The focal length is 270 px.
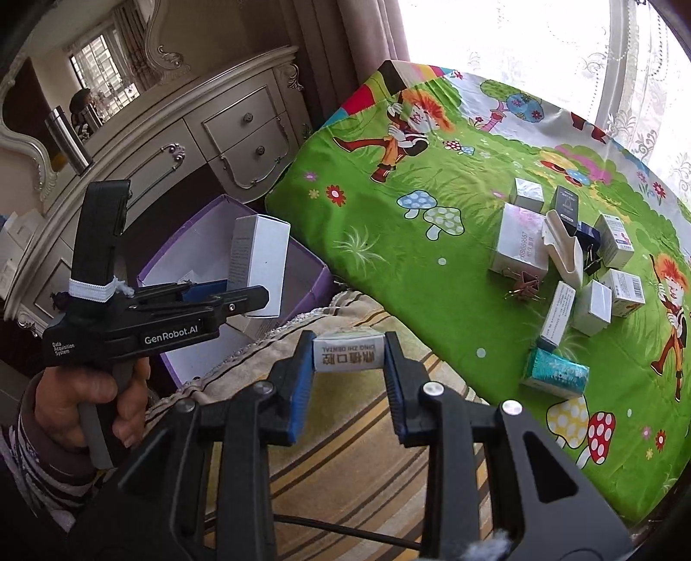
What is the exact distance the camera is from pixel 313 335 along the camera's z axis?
117 millimetres

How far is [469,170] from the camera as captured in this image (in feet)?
1.241

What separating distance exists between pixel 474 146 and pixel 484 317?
13.26 inches

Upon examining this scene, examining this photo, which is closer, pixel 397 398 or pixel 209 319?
pixel 397 398

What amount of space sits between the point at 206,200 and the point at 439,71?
2.272ft

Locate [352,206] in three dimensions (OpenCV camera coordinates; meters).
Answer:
(0.003, -0.085, 0.363)

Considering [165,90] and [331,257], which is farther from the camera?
[165,90]

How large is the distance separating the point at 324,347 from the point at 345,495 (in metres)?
0.099

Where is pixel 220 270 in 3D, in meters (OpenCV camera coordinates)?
(-0.261, 0.007, 0.492)

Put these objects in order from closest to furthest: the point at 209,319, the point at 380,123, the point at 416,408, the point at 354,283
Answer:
the point at 416,408 → the point at 209,319 → the point at 354,283 → the point at 380,123

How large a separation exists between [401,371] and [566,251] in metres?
0.291

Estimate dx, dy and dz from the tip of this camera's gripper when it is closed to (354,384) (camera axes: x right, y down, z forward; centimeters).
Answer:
(0.2, 4.4, 4.1)

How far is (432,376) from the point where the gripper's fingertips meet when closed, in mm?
95

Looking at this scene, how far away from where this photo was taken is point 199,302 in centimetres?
14.9

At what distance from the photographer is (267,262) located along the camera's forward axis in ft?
0.698

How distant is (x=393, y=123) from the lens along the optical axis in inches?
17.09

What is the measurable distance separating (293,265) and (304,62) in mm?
613

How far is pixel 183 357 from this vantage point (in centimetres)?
29.7

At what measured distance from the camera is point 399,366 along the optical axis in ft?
0.290

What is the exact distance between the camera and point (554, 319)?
19.4 cm

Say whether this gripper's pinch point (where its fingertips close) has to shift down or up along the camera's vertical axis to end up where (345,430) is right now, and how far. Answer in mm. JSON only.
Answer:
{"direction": "down", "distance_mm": 67}

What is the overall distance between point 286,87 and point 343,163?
45.4cm

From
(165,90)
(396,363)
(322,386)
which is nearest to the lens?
(396,363)

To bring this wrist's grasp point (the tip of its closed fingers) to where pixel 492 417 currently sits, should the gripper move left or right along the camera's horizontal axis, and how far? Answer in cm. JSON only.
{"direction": "right", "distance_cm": 4.2}

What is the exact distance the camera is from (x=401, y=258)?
11.83 inches

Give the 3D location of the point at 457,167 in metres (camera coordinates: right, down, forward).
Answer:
(0.175, -0.162, 0.385)
